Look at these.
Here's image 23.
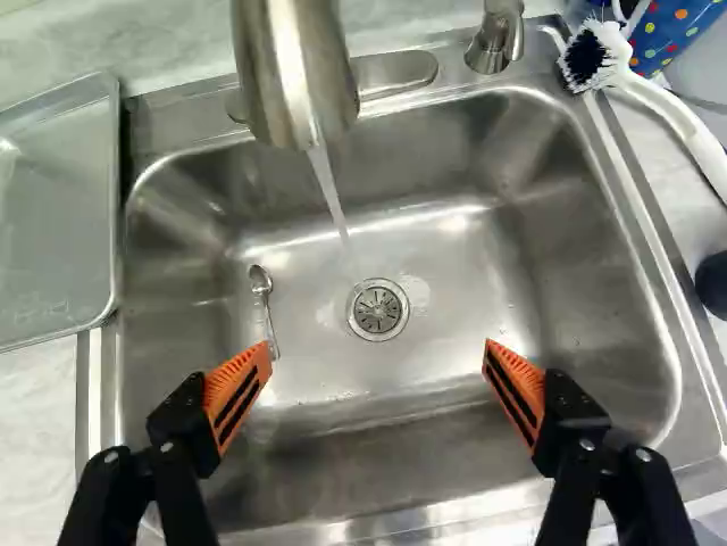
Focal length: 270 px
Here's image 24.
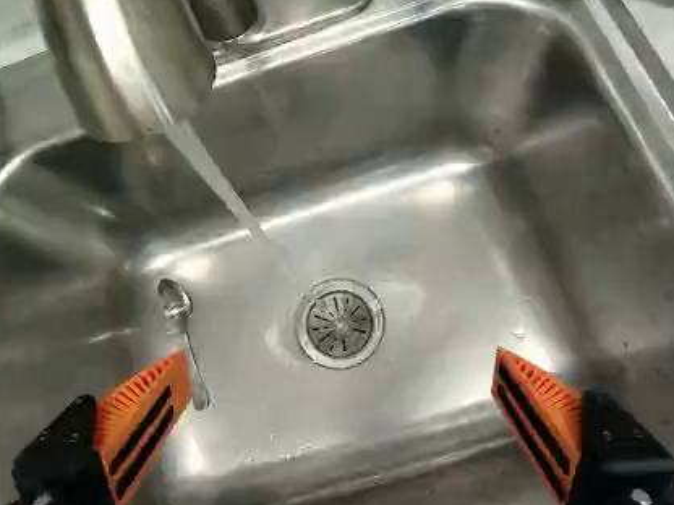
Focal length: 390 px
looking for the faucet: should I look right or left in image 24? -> Left.
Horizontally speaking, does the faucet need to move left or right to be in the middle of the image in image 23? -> Left.
